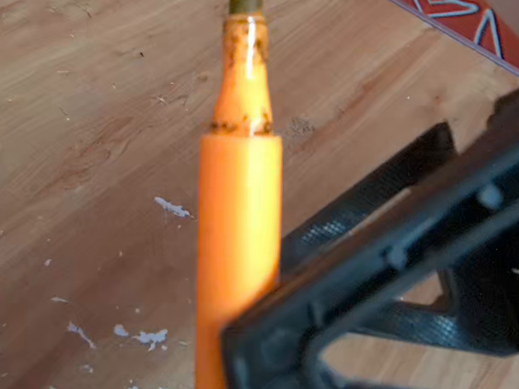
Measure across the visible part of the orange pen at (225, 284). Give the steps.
Real size ≈ 1.2 cm
Opposite edges: (197, 284), (270, 286)
Apparent size = √((270 - 197)² + (286 - 284)²) = 73 px
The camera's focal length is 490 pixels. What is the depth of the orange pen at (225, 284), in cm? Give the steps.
Depth = focal length × real size / apparent size = 490 × 1.2 / 73 = 8.1 cm
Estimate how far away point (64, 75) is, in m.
0.43
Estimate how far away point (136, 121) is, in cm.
41.0
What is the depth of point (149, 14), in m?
0.50
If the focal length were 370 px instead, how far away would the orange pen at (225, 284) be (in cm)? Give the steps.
Depth = focal length × real size / apparent size = 370 × 1.2 / 73 = 6.1 cm
